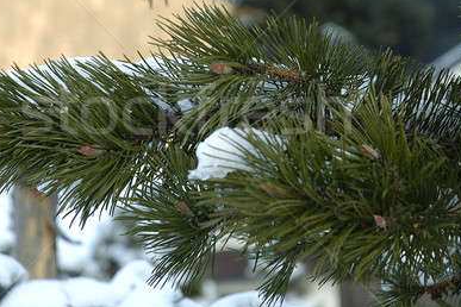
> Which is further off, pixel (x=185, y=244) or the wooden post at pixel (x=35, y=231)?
the wooden post at pixel (x=35, y=231)
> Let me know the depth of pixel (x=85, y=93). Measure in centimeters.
roughly 192 cm
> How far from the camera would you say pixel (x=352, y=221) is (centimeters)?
roughly 174 cm
